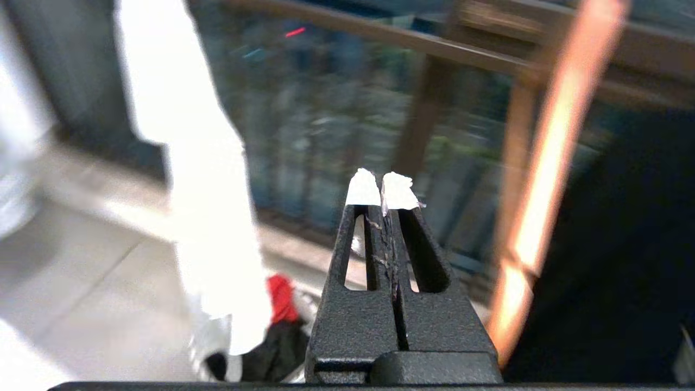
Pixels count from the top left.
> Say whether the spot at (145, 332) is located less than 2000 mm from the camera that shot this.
Yes.
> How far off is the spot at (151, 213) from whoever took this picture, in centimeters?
141.6 cm.
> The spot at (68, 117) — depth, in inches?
55.9 in.
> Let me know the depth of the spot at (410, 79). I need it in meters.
0.842 m.
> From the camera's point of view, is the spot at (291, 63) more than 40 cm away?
Yes.
